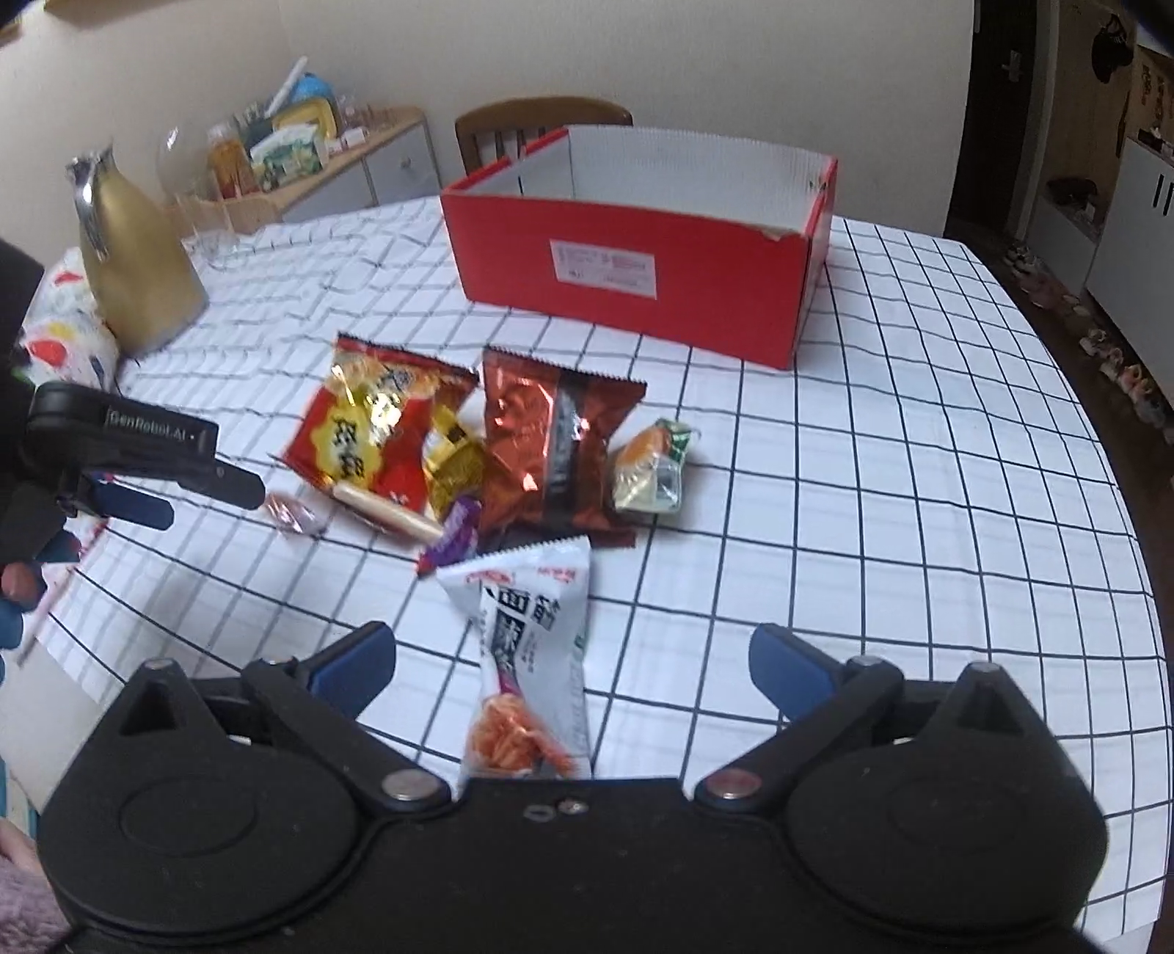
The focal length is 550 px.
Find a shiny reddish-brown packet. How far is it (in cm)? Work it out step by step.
Position in the image: (552, 419)
Opposite edges: (561, 535), (564, 368)
Size in pixels = √((564 - 561)² + (535 - 368)²) = 167 px
Actual size ≈ 8.5 cm
Depth = focal length · actual size / size in pixels = 550 · 8.5 / 167 = 28.0 cm
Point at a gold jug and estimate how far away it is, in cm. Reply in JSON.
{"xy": [148, 289], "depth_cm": 47.5}
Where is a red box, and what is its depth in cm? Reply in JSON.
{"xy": [695, 240], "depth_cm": 30.7}
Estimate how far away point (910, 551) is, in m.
0.257
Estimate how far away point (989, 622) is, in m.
0.223
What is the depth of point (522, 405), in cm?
27.2
